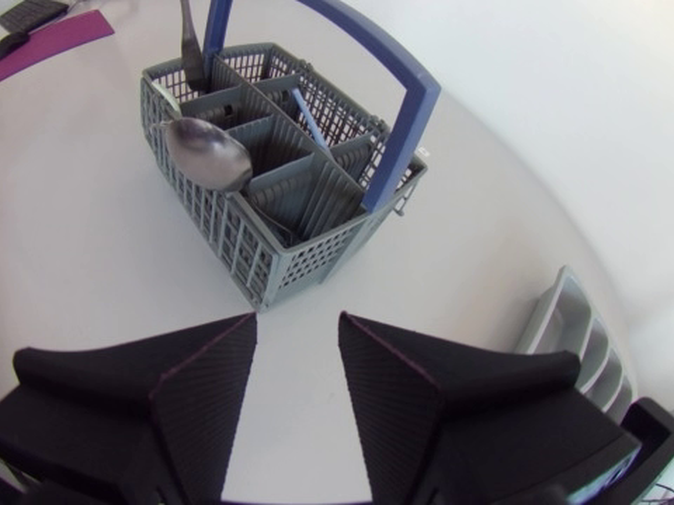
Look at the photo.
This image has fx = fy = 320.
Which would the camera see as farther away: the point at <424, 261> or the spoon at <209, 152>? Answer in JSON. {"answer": "point at <424, 261>"}
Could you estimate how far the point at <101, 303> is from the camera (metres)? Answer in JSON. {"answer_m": 0.216}
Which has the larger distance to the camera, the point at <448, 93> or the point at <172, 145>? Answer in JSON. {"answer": "point at <448, 93>"}
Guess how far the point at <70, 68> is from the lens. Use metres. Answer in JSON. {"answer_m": 0.335}
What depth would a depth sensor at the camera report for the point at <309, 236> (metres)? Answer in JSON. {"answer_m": 0.266}
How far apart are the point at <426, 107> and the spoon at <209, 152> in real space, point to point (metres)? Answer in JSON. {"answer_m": 0.103}
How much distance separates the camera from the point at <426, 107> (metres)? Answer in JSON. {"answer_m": 0.140}
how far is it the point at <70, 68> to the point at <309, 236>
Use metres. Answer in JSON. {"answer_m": 0.531}
